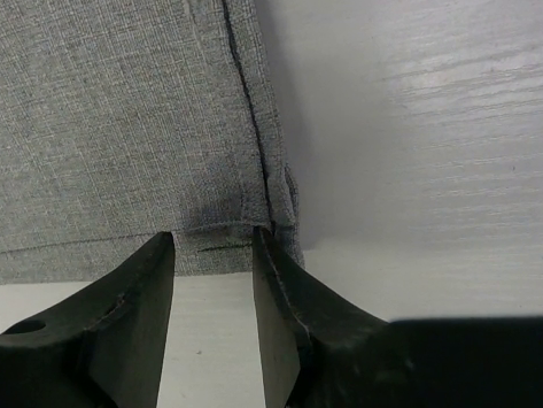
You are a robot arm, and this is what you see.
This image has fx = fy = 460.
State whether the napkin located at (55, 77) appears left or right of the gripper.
left
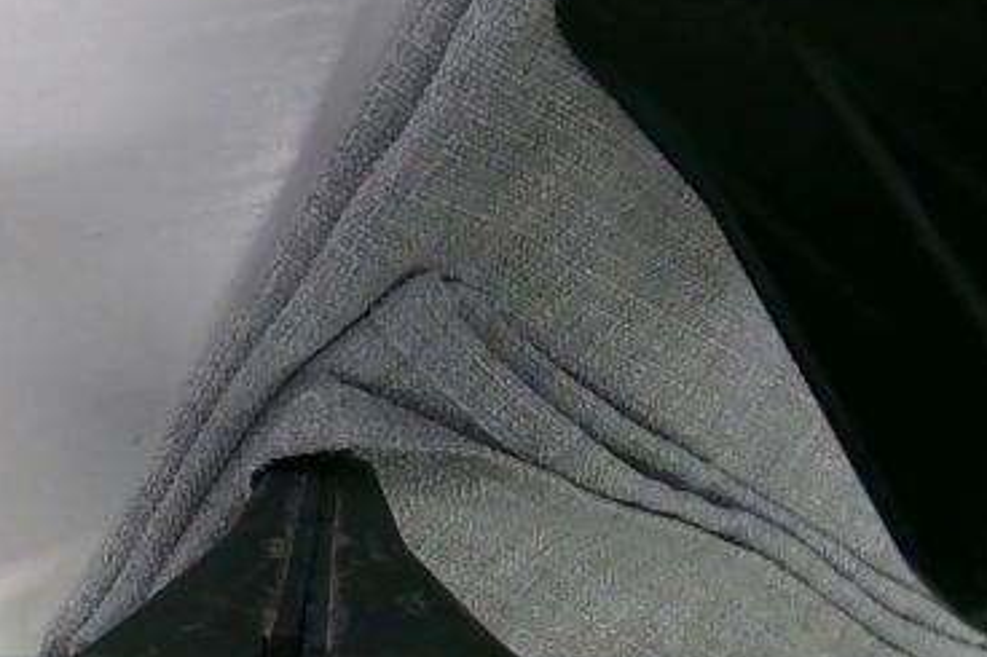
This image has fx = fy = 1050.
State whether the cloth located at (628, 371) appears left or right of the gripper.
right
